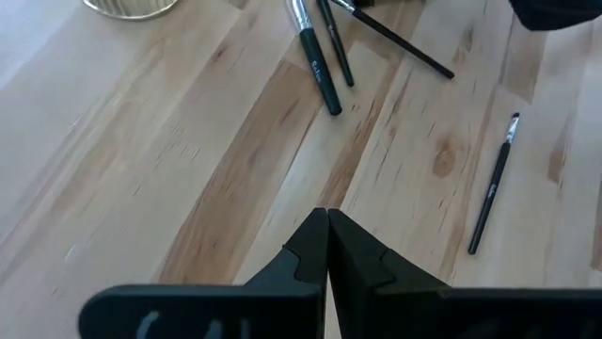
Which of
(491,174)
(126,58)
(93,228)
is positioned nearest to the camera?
(93,228)

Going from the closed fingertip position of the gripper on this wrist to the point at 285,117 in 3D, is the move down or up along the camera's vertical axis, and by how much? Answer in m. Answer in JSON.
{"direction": "up", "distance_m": 0.059}

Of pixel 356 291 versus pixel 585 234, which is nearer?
pixel 356 291

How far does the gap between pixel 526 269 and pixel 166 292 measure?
289 millimetres

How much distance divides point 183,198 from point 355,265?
0.151 metres

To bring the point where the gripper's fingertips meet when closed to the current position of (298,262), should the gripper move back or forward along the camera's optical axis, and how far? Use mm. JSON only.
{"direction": "back", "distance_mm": 43}

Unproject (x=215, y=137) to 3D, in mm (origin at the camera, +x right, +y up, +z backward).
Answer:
(-59, 23, -207)

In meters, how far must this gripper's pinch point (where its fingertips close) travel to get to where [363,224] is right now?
0.114

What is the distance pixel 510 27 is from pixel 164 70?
0.325m

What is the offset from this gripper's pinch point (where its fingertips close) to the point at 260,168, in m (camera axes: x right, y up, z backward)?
(-0.040, 0.022, -0.100)

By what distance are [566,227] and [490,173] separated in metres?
0.083

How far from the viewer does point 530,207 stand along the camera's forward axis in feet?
0.836

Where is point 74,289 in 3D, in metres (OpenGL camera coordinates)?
(-0.127, -0.065, -0.168)

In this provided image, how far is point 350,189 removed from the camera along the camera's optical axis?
0.725 ft

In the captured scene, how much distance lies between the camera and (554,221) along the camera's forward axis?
0.257 metres

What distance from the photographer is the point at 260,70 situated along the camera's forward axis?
0.743 feet

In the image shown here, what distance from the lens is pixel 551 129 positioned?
28.1 cm

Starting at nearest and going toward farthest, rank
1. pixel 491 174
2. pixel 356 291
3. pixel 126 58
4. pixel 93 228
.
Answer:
1. pixel 356 291
2. pixel 93 228
3. pixel 126 58
4. pixel 491 174

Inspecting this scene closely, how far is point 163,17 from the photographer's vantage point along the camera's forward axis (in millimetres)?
218

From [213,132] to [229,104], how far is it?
0.024 m

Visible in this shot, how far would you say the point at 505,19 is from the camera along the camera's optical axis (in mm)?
302

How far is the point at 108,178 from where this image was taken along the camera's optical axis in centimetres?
18.5

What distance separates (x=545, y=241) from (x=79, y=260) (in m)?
0.338

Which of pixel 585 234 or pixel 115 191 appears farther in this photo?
pixel 585 234

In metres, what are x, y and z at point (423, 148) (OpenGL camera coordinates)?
(0.097, 0.019, -0.244)

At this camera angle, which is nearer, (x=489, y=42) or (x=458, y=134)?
(x=458, y=134)

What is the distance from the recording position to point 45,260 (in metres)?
0.168
